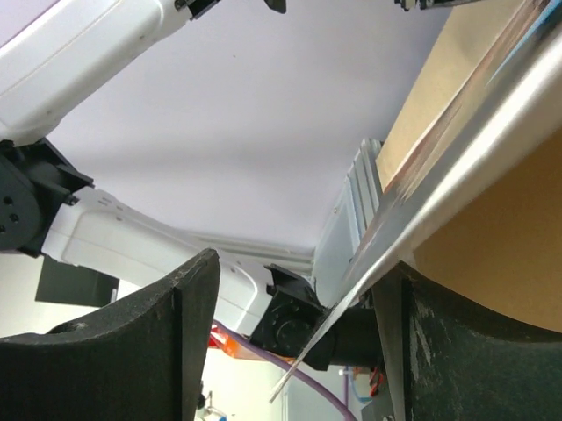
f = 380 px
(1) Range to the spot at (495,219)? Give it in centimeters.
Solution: ~27.4 cm
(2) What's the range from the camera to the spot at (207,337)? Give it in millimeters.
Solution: ~131 mm
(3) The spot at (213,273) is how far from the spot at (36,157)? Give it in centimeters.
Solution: ~27.2 cm
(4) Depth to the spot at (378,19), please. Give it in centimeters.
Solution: ~45.2 cm
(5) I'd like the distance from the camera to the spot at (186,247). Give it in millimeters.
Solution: ~352 mm
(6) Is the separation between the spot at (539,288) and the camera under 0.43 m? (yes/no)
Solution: Yes
